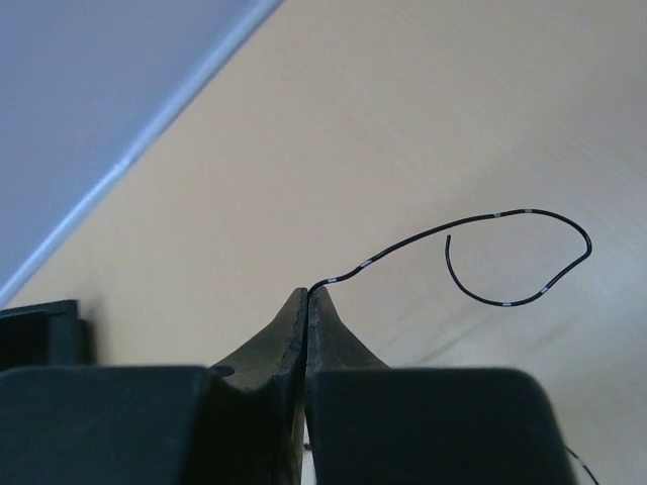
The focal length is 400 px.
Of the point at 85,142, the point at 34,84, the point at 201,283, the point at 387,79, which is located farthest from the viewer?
the point at 85,142

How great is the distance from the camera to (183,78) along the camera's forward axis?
459 mm

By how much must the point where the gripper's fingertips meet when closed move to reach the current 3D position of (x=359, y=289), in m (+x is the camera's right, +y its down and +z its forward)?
(0.029, 0.012, 0.134)

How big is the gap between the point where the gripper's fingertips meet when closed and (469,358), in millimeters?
133

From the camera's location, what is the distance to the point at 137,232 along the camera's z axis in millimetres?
440

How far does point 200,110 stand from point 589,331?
1.337ft

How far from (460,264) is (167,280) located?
282mm

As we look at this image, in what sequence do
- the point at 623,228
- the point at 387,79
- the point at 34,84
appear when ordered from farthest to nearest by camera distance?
the point at 34,84, the point at 387,79, the point at 623,228

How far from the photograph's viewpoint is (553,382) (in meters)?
0.210

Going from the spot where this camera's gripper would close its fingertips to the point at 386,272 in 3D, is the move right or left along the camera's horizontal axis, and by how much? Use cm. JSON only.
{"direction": "right", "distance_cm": 4.7}

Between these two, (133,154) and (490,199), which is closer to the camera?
(490,199)

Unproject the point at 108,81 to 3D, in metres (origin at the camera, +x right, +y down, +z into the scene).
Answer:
(-0.235, -0.177, 0.428)

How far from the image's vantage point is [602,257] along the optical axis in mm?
213

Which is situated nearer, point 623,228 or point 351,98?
point 623,228

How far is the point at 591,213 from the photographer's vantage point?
0.220 meters

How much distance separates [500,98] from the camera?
10.38 inches

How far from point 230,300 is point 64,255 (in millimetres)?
311

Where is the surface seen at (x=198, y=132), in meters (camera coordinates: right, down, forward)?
(-0.137, -0.121, 0.429)

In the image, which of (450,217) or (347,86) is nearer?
(450,217)

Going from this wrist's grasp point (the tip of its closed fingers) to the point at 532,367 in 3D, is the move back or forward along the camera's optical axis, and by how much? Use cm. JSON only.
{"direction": "forward", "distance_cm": 6.8}

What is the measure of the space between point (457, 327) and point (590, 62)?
0.181m

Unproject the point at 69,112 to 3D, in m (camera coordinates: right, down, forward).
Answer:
(-0.282, -0.146, 0.435)

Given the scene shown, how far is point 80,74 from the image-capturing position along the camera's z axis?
1.345ft

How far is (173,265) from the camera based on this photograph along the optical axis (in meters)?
0.394

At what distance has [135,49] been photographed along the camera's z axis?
0.415 metres

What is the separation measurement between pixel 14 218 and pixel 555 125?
0.603 m

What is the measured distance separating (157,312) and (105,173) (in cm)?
23.4
